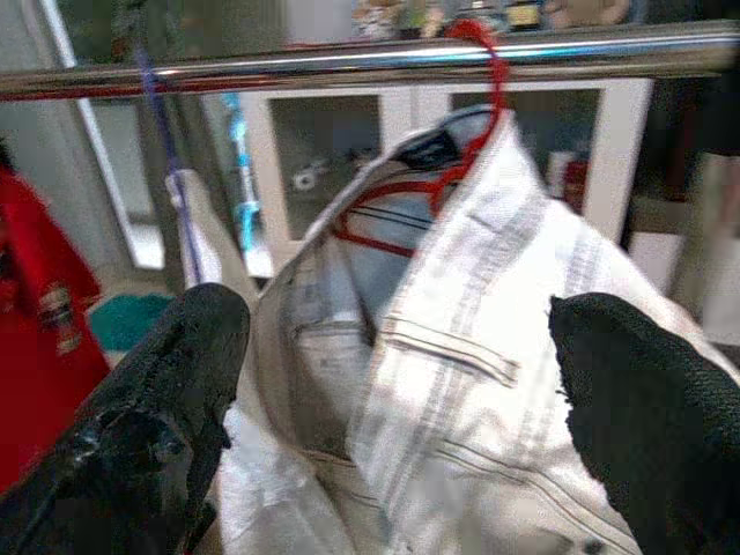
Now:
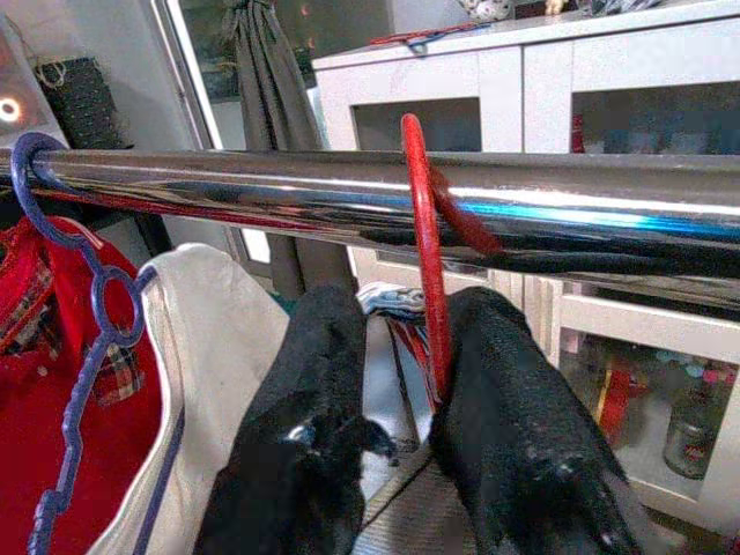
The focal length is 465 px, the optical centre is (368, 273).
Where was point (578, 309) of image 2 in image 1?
hidden
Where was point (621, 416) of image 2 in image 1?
hidden
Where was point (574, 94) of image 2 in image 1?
[452, 94]
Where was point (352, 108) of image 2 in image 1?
[269, 101]
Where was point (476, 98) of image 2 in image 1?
[376, 96]
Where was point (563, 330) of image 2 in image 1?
hidden
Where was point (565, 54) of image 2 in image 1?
hidden
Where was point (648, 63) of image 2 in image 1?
hidden
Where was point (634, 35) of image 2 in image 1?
hidden
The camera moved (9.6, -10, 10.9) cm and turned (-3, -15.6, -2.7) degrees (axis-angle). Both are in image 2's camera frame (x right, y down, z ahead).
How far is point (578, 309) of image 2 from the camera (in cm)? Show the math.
In image 1: hidden, so can't triangulate
Estimated depth ≈ 70.1 cm
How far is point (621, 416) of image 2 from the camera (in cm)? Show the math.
In image 1: hidden, so can't triangulate
Estimated depth ≈ 82.0 cm
